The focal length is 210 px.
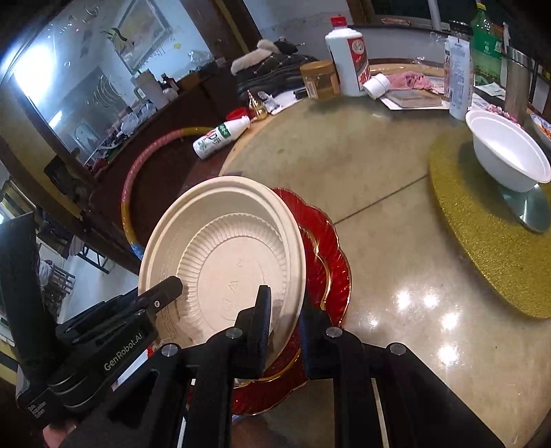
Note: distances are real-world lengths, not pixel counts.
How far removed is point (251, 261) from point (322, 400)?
5.90 inches

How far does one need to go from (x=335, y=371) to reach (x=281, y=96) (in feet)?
2.034

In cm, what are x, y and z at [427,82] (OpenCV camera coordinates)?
(32.9, -34.7, 29.3)

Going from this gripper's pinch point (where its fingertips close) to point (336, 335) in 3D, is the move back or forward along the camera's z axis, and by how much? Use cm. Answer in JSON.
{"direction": "back", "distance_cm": 5.2}

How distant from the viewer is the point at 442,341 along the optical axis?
0.140 m

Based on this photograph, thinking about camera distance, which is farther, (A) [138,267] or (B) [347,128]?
(A) [138,267]

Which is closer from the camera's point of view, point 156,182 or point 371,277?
point 371,277

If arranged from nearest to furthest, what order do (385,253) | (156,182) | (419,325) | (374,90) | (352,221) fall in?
(419,325), (385,253), (352,221), (374,90), (156,182)

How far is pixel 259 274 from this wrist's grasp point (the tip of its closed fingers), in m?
0.043

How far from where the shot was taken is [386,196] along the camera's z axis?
242 mm

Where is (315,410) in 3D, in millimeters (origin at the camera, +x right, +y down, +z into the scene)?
(32, 165, 150)

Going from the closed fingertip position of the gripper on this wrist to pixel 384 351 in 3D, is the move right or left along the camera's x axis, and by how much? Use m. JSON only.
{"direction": "right", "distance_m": 0.041}

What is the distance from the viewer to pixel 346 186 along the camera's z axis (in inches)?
10.65

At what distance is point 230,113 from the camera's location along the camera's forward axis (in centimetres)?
46.6

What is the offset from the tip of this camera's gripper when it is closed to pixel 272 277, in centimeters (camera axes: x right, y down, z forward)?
(-0.7, -0.6, 3.1)

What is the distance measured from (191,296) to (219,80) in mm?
1389

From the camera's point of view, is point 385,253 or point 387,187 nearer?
point 385,253

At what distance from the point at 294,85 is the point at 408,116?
1.119 ft

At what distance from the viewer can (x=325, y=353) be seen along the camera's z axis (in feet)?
0.239

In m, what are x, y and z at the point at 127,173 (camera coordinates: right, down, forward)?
(-0.774, -0.318, 0.825)

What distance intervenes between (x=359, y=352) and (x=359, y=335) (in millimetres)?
131

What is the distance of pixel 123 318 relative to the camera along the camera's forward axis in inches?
3.76

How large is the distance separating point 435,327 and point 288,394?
152 mm

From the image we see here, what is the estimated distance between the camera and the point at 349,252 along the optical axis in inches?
8.82

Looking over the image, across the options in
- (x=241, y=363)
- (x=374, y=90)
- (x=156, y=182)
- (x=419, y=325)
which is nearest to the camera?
(x=241, y=363)

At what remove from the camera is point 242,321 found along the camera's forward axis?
92 millimetres

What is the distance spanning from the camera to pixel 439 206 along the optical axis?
190mm
